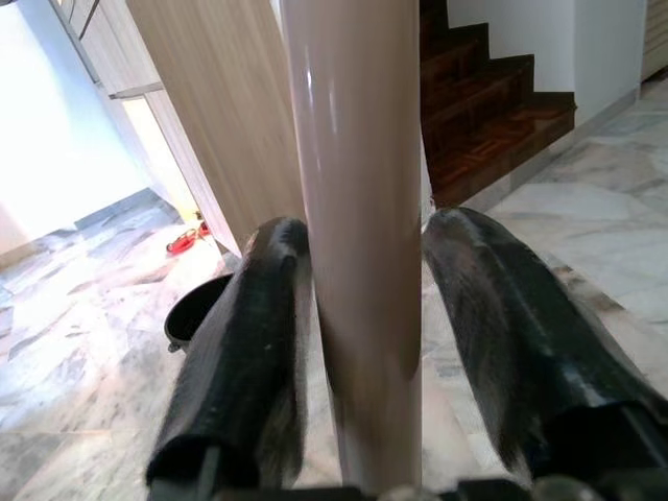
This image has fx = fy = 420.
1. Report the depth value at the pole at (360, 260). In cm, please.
7.9
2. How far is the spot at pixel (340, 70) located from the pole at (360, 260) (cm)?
3.3
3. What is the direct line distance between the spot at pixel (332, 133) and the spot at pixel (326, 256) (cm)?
2.3
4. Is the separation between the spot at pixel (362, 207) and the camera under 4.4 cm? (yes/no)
No
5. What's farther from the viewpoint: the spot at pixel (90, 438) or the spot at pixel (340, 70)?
spot at pixel (90, 438)
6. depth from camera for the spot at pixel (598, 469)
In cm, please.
8.0
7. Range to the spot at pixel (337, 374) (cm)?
9.0
